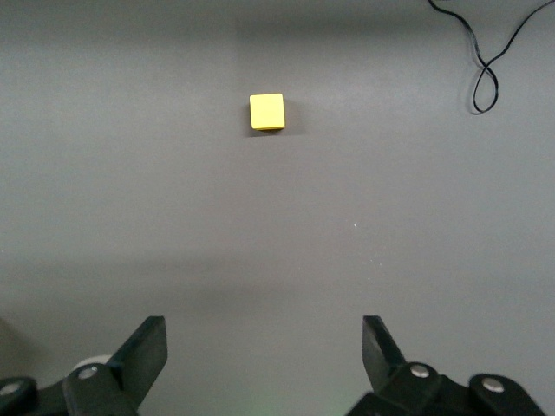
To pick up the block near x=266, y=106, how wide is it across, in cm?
5.0 cm

